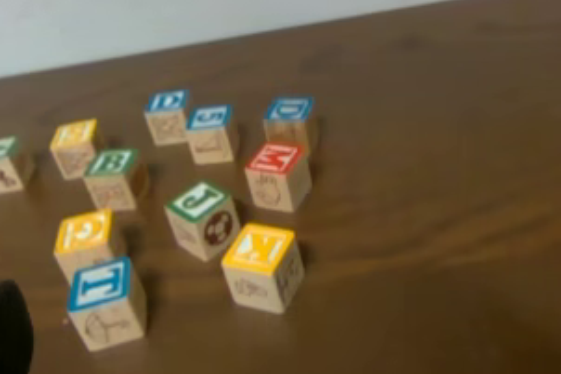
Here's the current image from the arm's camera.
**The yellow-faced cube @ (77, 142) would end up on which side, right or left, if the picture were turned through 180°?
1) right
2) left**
1

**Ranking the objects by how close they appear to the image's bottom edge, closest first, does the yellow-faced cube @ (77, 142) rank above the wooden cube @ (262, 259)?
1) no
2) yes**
1

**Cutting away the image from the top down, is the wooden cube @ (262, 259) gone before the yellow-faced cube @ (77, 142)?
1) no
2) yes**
1

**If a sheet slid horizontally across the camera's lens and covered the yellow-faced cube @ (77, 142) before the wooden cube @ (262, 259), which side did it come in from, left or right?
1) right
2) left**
2

